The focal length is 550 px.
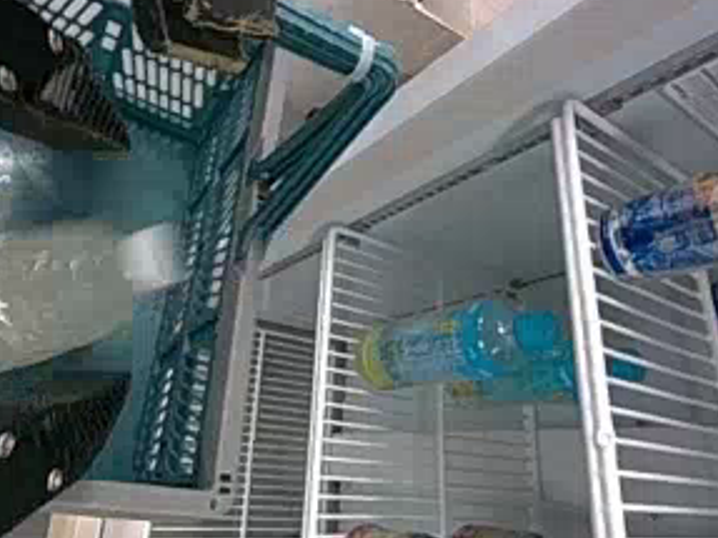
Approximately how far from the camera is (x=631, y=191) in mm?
441

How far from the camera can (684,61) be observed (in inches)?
14.18

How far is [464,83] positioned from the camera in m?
0.386

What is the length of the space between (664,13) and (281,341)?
2.893ft

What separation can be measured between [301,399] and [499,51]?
85.3 centimetres

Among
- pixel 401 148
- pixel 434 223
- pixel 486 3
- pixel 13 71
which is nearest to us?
pixel 13 71

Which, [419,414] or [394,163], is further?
[419,414]

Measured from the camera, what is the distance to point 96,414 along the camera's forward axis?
0.504 feet

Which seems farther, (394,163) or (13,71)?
(394,163)

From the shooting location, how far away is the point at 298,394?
3.556 feet

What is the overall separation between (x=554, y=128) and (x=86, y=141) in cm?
31.4

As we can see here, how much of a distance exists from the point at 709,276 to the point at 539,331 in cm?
14.6

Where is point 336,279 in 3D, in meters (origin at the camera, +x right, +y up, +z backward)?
(-0.028, -0.011, -0.619)

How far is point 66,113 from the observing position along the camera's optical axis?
0.146m

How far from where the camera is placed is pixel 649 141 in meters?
0.444

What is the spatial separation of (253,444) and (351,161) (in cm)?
69.7

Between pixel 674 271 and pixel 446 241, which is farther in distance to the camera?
pixel 446 241

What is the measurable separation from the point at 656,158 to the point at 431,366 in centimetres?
24.9

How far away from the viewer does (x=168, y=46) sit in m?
0.147

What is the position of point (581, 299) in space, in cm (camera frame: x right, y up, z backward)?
(12.9, -1.7, -33.0)

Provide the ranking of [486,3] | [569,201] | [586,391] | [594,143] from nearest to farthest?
[586,391] < [569,201] < [594,143] < [486,3]

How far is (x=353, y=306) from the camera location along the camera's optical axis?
64.6 cm

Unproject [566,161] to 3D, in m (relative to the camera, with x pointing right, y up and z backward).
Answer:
(0.134, 0.071, -0.367)
